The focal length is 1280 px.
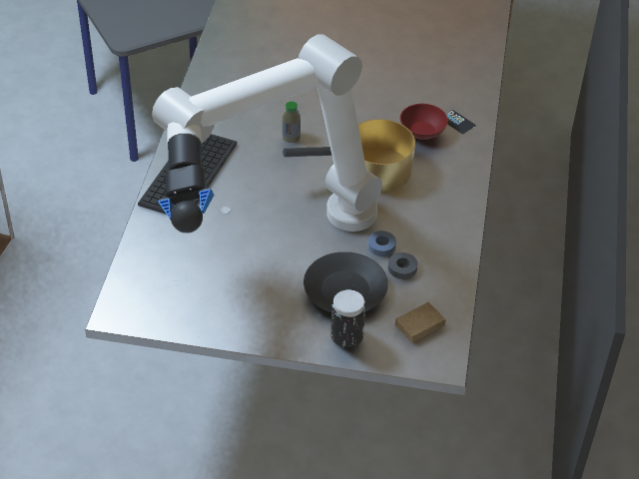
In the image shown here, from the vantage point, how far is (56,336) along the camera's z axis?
3686mm

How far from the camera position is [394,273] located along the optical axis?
2.991m

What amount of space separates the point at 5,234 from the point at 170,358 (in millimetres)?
729

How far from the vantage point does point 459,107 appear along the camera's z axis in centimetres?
343.1

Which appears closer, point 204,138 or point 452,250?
point 204,138

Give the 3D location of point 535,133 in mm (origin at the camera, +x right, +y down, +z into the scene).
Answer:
(733, -361, 4351)

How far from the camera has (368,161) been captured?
3.269 meters

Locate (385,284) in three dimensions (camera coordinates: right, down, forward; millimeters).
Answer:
(153, 104, 2949)

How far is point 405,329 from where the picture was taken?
9.380 feet

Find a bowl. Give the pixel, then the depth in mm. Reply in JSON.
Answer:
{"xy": [424, 120], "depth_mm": 3380}

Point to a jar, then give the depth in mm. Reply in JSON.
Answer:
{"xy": [347, 318], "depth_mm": 2773}

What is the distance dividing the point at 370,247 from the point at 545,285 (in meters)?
1.002

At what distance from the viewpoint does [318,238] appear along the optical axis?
3081 mm

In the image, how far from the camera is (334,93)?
2.700 m

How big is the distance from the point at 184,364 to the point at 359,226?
2.692 feet

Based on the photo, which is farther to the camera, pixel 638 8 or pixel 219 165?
pixel 638 8

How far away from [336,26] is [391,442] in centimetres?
118.5

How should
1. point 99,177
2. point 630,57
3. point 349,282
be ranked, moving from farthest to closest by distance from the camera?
1. point 630,57
2. point 99,177
3. point 349,282

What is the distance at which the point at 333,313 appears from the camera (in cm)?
278.9
